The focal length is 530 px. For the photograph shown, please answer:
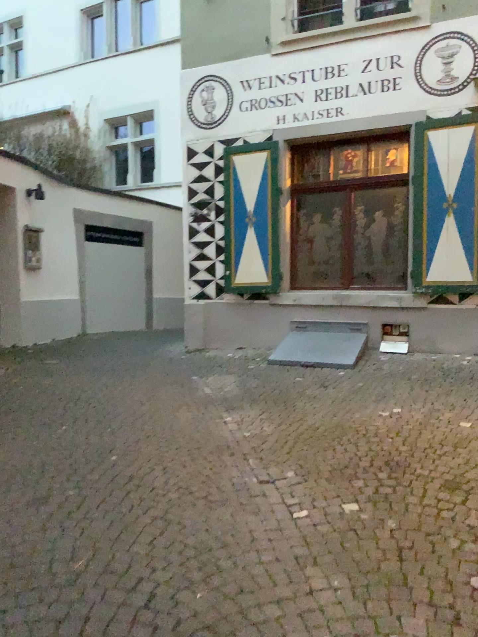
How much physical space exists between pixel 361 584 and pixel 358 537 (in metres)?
0.35

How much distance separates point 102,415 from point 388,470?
7.25 feet

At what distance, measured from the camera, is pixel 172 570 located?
211 cm

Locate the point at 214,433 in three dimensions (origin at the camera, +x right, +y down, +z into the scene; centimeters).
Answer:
(-18, 89, 387)

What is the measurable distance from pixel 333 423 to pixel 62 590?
245cm

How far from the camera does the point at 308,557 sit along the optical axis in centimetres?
225

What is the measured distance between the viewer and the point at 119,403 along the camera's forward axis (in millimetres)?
4516

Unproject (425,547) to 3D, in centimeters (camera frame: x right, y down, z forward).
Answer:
(82, 103, 230)

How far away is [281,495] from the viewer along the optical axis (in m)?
2.84

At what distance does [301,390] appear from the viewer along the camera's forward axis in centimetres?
495

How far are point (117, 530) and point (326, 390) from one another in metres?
2.85

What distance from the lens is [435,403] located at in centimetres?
422

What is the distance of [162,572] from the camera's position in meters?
2.09

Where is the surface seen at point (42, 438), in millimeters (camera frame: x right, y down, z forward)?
(-1320, 853, 3561)

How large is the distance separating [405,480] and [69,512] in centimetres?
179

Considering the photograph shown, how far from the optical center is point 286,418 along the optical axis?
4184 mm

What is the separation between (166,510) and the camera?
262 cm
